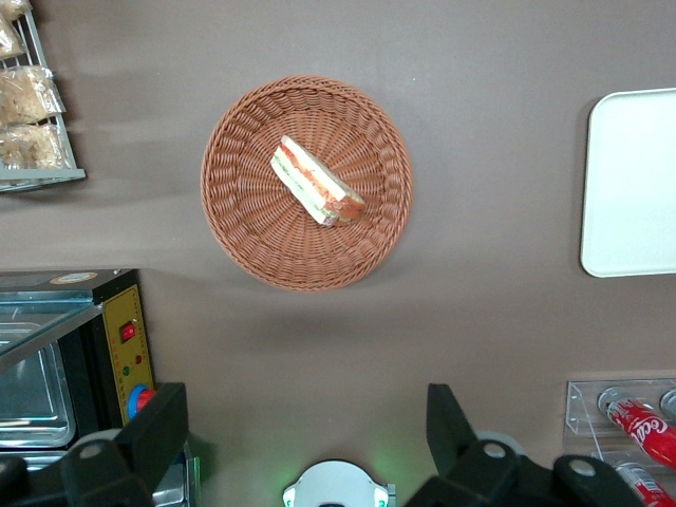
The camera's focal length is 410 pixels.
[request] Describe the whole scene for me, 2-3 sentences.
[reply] A round woven basket holding a wrapped sandwich sits on a grey surface, with a pale rectangular tray to its right. Packaged food on a rack is at upper left, a small oven-like appliance with a yellow control panel is at lower left, and red bottles in a clear holder are at lower right. Black gripper parts and a white rounded device show along the bottom edge.
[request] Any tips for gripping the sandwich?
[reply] Grip gently so it doesn't squash.
[request] Okay, how far behind pixel [301, 128] does pixel [385, 482] sit? No need to be exact. Use a full sentence.
[reply] Pixel [385, 482] is more remote from the camera than pixel [301, 128] by 0.15 meters.
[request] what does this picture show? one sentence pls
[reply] A robot gripper's view of a grey surface with a sandwich in a wicker basket, surrounded by a pale tray, red bottles, packaged food and an oven-like appliance.
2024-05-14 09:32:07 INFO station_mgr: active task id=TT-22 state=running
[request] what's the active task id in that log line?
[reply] TT-22
[request] Could you estimate how far the basket at [244, 233] is from the camera? No need to be exact. Use a full sentence.
[reply] Measured from the camera, the basket at [244, 233] is 0.62 meters away.
[request] what depth is the sandwich at [315, 183] at
No need to be exact. Use a full sentence.
[reply] The image puts the sandwich at [315, 183] at a depth of 0.52 meters.
[request] Seen from the camera, which is farther off, pixel [283, 487] or pixel [18, 438]? Use a full sentence.
[reply] Of pixel [283, 487] and pixel [18, 438], the more remote from the camera is pixel [283, 487].
